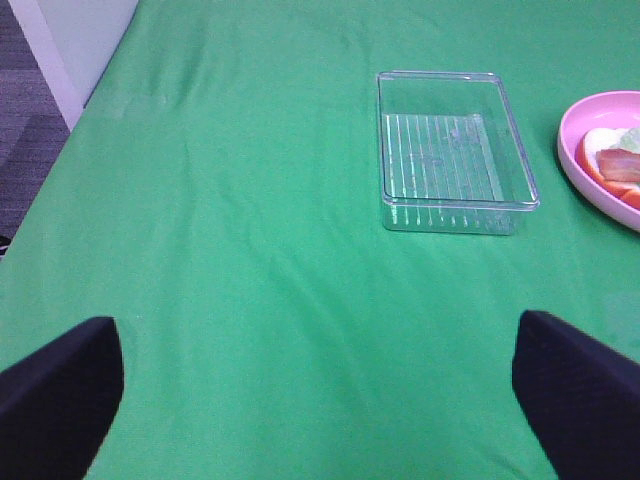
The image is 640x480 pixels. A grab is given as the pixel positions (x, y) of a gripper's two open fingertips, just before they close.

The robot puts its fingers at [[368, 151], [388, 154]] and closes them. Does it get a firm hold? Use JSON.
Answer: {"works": true}

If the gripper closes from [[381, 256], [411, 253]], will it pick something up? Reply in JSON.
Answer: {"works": false, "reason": "misses"}

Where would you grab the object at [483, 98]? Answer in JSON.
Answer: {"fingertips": [[476, 129], [521, 128]]}

